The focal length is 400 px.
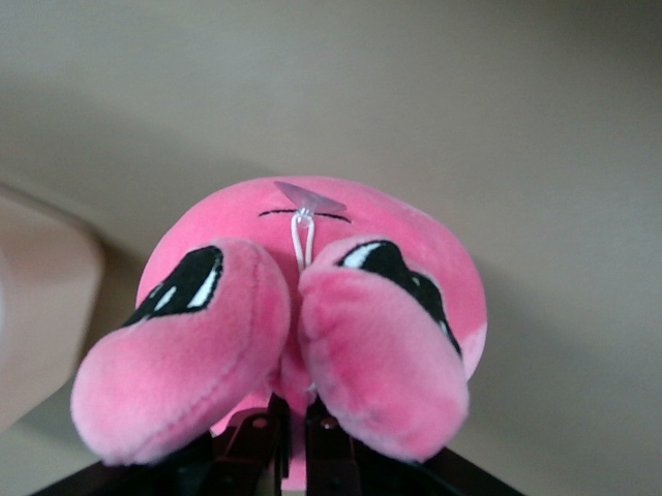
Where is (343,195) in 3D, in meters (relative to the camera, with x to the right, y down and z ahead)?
(0.004, -0.022, 0.161)

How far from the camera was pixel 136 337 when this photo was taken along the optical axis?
0.306 feet

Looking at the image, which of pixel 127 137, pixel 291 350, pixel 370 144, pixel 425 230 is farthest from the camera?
pixel 127 137

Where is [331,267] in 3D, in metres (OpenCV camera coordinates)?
(-0.001, 0.005, 0.117)

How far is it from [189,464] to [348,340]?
0.172 ft

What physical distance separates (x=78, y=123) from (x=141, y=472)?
15.49 inches

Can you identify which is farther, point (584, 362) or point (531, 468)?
point (531, 468)

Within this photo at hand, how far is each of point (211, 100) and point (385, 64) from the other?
15.9 centimetres

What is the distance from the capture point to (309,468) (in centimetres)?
9.3

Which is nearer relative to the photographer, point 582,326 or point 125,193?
point 582,326

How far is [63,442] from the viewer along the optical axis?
45.1 cm

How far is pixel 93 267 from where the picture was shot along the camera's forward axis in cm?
37.7

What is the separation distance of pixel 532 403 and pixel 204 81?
42.5 centimetres

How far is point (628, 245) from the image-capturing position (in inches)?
13.35

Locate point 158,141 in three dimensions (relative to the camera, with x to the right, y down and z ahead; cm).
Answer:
(-16.5, -10.3, 37.6)

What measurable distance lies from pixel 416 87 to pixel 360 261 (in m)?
0.273

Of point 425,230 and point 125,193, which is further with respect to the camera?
point 125,193

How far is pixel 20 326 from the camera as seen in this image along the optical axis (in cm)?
29.1

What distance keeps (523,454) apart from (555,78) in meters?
0.343

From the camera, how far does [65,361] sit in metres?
0.390

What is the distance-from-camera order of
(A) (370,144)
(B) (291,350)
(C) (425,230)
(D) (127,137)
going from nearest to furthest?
(B) (291,350)
(C) (425,230)
(A) (370,144)
(D) (127,137)

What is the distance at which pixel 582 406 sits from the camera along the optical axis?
367 millimetres

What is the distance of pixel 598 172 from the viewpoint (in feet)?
1.091
